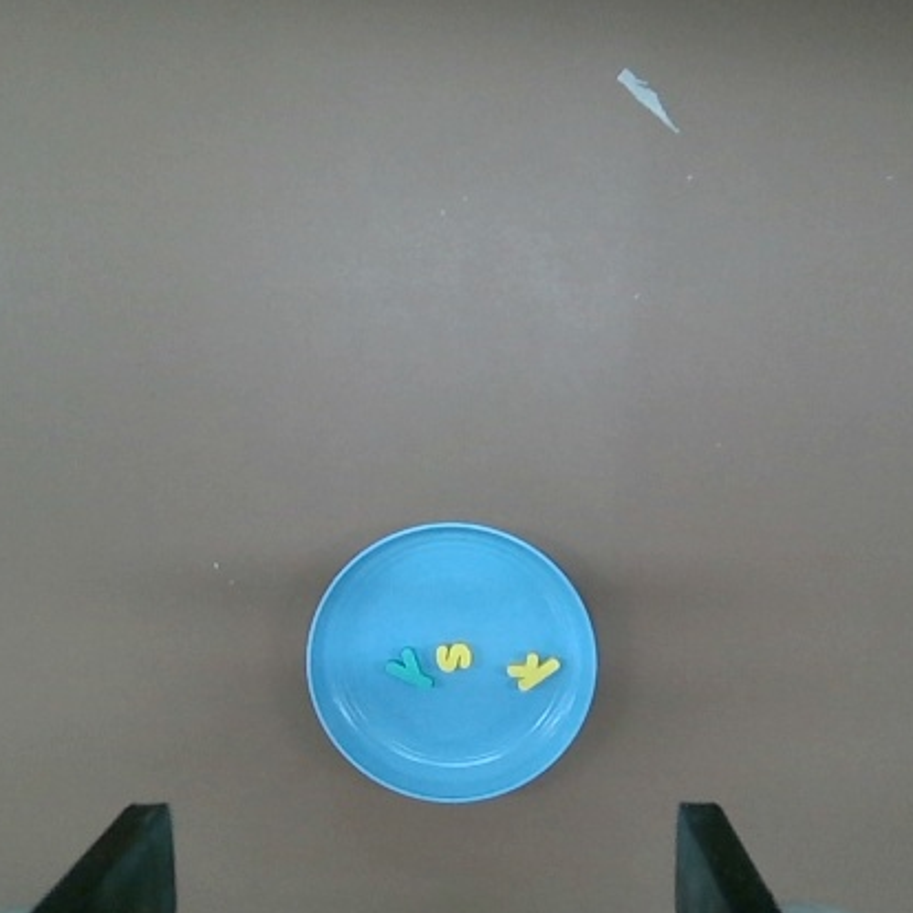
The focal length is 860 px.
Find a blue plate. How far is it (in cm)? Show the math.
Location: (462, 737)
Opposite edges: (307, 662), (596, 662)
Span in the image = 596 - 307 = 289 px
True span ≈ 19.9 cm
Distance = focal length · true span / span in the image = 860 · 19.9 / 289 = 59.2 cm
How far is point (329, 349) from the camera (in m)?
0.582
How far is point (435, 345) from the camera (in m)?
0.582
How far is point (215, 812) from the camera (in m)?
0.622
